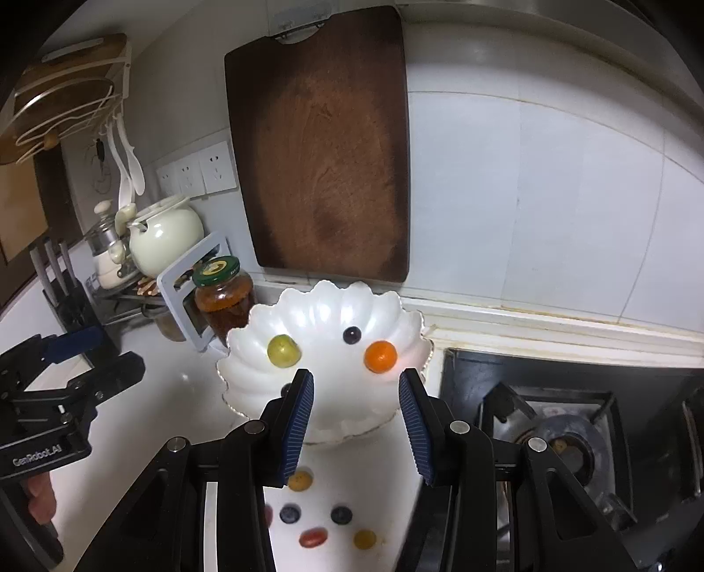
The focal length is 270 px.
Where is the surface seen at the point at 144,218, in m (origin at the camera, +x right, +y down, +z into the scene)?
(-0.356, -0.141, 0.339)

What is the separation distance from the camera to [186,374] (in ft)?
1.312

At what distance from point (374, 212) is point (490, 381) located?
28.2 centimetres

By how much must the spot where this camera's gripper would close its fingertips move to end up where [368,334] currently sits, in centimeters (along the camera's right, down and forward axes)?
(1.9, 1.5, 30.0)

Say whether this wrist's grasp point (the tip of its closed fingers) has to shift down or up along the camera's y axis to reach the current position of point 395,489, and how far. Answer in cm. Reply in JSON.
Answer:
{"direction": "down", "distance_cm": 16.6}

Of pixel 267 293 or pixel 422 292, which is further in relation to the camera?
pixel 267 293

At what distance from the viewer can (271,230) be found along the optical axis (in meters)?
0.417

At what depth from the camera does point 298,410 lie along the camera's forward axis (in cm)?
9.1

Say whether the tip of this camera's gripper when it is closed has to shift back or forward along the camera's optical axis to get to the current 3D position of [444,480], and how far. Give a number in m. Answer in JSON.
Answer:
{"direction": "back", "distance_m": 0.065}

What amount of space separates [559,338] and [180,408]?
63.7 cm

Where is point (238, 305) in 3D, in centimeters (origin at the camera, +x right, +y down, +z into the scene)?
(-18.1, 0.4, 39.1)

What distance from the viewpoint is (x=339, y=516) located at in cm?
21.3

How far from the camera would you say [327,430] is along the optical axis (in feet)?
0.972

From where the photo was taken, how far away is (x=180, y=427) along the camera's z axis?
31.2cm

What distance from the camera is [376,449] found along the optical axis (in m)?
0.286

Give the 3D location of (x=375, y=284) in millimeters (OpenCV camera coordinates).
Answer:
(32, -30, 448)

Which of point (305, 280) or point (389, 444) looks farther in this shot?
point (305, 280)

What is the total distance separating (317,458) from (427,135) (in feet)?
1.368

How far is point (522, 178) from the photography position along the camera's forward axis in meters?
0.274

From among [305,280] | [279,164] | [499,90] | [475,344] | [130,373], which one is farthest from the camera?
[305,280]

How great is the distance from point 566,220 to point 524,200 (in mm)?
72

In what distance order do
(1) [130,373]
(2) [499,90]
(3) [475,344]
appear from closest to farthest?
(1) [130,373], (2) [499,90], (3) [475,344]

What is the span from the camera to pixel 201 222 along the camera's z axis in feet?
1.490

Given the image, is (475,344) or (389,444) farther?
(475,344)

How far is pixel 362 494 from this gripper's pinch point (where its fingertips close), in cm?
20.5

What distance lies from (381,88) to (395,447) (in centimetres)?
42.2

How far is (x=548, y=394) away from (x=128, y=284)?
77.5cm
